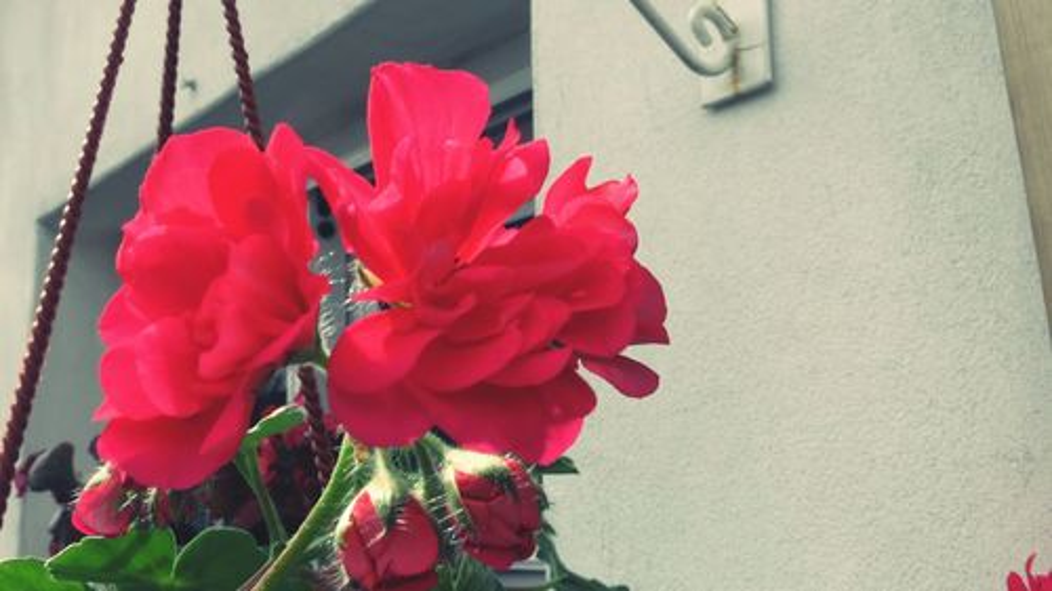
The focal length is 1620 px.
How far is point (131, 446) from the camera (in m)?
0.23
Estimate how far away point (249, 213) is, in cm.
24.1
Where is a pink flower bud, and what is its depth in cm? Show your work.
Location: (495, 507)
Edges: (474, 453), (516, 560)
Apparent size = sqrt((516 - 474)**2 + (560 - 453)**2) = 115 px
Real size ~ 1.9 cm
Depth = focal length * real size / apparent size = 1620 * 1.9 / 115 = 26.8 cm
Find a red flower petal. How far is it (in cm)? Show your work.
Location: (516, 417)
Edges: (436, 419), (594, 406)
Apparent size = sqrt((594 - 436)**2 + (419 - 406)**2) = 159 px
Real size ~ 2.3 cm
Depth = focal length * real size / apparent size = 1620 * 2.3 / 159 = 23.4 cm
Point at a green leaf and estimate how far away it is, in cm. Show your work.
Location: (118, 560)
Edges: (47, 564), (173, 556)
Apparent size = sqrt((173 - 47)**2 + (564 - 556)**2) = 126 px
Real size ~ 2.4 cm
Depth = focal length * real size / apparent size = 1620 * 2.4 / 126 = 30.9 cm
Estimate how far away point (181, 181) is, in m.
0.25
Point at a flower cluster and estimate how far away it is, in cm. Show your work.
Location: (417, 261)
Edges: (102, 320), (636, 261)
Apparent size = sqrt((636 - 102)**2 + (320 - 261)**2) = 537 px
Real size ~ 8.0 cm
Depth = focal length * real size / apparent size = 1620 * 8.0 / 537 = 24.1 cm
